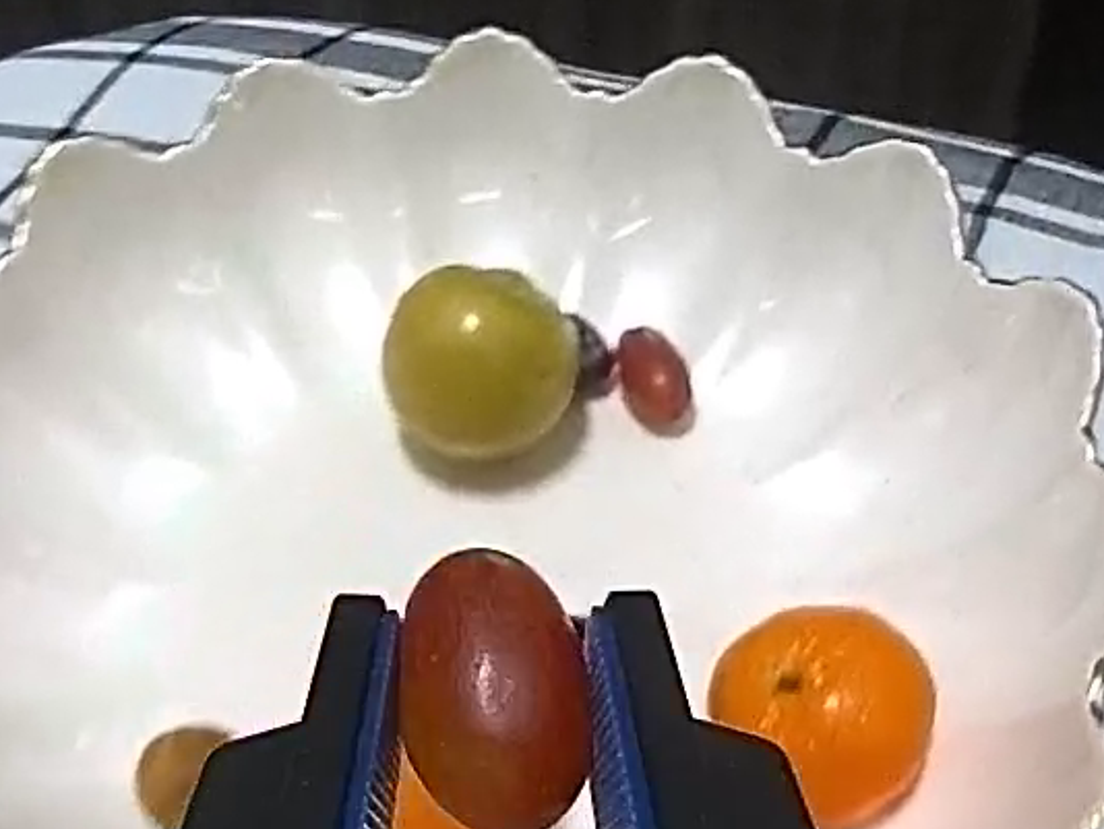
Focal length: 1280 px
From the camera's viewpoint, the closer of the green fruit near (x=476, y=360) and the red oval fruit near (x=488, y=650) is the red oval fruit.
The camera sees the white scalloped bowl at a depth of 29.9 centimetres.
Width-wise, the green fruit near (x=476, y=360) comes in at 4.5 centimetres.
